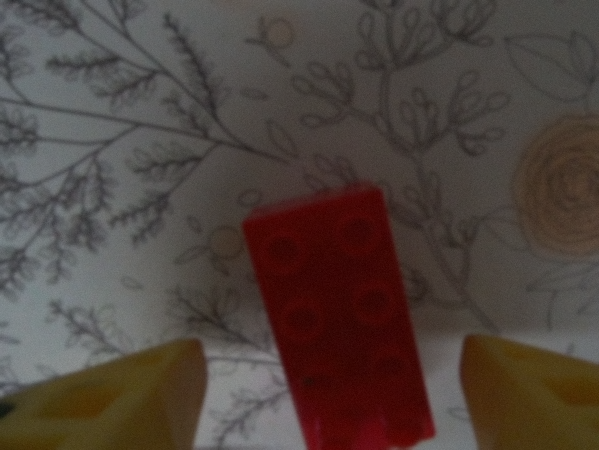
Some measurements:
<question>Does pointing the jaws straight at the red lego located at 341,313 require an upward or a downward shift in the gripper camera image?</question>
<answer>Up.</answer>
